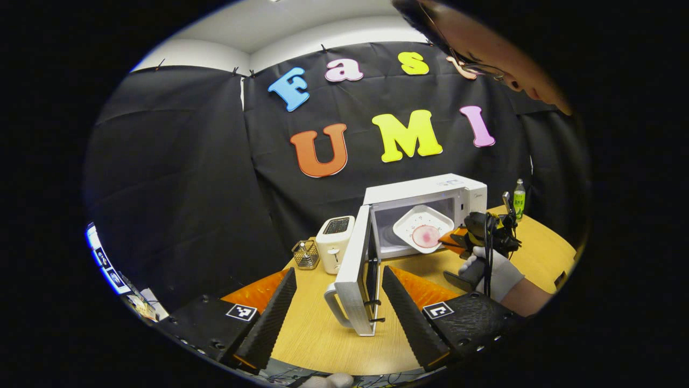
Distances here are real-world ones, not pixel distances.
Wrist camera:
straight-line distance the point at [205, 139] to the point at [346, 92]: 76.1 centimetres
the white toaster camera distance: 47.1 centimetres
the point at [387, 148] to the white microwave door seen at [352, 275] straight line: 74.6 centimetres
